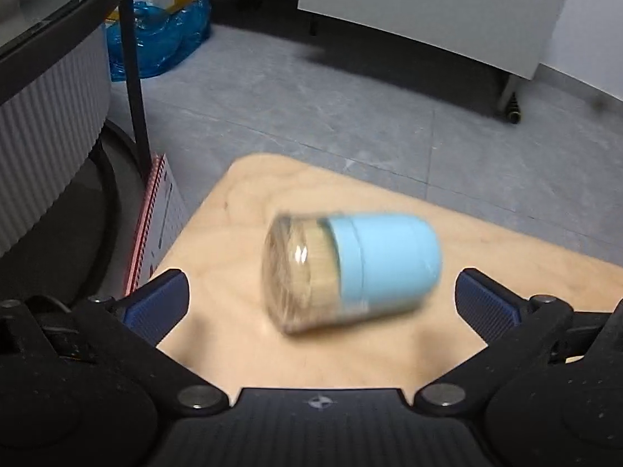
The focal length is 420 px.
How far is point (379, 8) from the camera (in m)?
0.87
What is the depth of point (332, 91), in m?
1.02
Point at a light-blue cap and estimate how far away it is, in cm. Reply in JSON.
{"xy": [353, 271], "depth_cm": 15.7}
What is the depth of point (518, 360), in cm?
7.0
